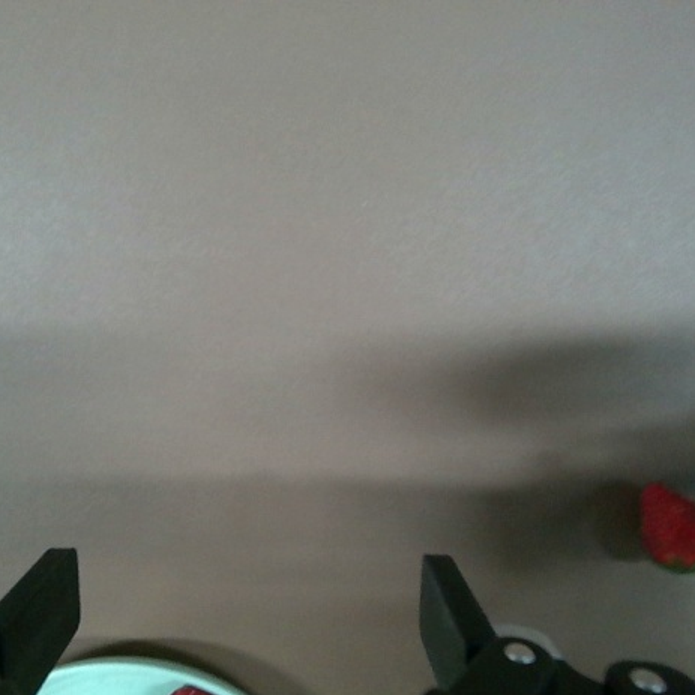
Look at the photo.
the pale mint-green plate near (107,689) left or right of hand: left
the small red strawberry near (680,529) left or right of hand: right
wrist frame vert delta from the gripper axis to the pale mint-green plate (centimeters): down: 10.4
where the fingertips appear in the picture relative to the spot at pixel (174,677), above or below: above
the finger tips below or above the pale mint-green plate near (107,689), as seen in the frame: above
